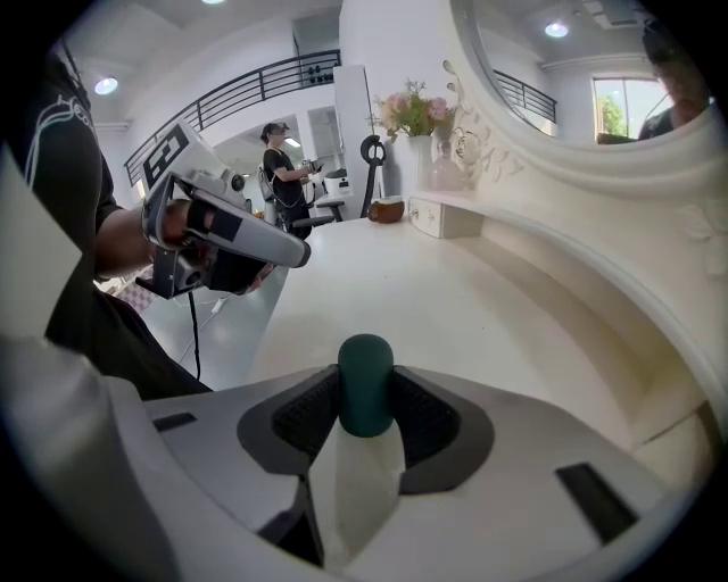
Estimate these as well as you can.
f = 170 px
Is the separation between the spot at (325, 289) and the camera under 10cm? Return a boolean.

False

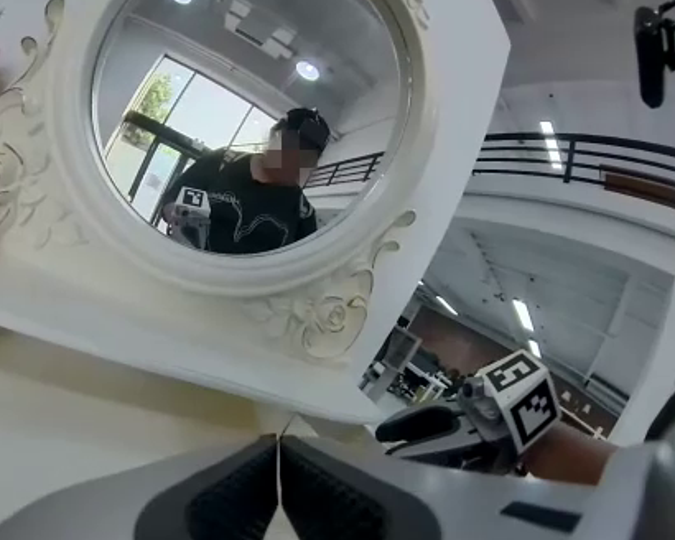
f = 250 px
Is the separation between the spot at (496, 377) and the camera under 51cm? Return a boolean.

True

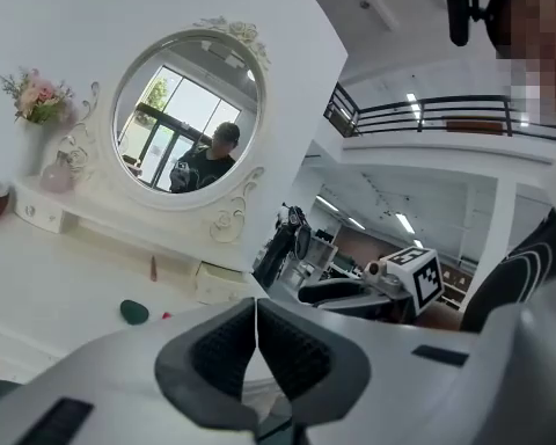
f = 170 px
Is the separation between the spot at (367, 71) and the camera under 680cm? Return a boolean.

True

